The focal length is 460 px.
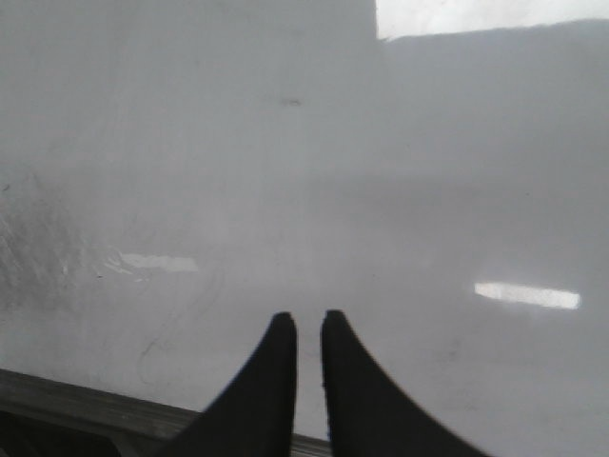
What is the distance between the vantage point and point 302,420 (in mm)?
257

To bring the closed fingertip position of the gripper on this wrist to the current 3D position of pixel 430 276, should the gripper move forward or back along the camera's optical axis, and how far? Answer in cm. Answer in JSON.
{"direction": "forward", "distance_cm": 12.2}

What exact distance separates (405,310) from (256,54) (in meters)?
0.169

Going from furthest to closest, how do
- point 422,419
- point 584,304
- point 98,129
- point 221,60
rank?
point 98,129
point 221,60
point 584,304
point 422,419

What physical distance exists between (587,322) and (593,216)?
1.94 inches

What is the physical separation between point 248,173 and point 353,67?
8.4 cm

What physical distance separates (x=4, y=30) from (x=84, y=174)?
0.129 meters

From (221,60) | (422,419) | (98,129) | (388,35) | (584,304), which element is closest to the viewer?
(422,419)

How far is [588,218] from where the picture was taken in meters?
0.221

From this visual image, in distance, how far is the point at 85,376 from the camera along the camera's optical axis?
0.978 ft

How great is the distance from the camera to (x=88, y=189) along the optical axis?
0.305 meters

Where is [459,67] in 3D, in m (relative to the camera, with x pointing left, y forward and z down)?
(-0.077, 0.240, -0.078)

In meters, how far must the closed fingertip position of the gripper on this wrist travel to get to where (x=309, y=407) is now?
0.156

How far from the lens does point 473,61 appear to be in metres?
0.239

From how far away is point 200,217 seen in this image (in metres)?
0.280

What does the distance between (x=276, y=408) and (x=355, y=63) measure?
0.704 feet

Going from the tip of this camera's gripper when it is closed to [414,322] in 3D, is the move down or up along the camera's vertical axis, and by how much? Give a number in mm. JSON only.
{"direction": "down", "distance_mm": 22}

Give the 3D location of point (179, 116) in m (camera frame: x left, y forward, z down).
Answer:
(0.079, 0.288, -0.063)

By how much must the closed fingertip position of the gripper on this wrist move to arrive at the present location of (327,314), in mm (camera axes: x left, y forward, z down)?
(-4, 6, -6)

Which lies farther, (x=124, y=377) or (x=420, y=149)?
(x=124, y=377)

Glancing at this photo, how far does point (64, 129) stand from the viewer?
0.313m

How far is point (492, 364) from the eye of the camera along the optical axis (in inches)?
9.05

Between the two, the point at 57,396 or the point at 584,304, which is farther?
the point at 57,396

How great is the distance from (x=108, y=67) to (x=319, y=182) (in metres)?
0.164

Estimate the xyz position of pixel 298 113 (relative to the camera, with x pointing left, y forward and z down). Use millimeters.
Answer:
(6, 265, -60)

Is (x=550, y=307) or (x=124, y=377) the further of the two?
(x=124, y=377)

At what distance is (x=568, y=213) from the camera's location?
0.223 m
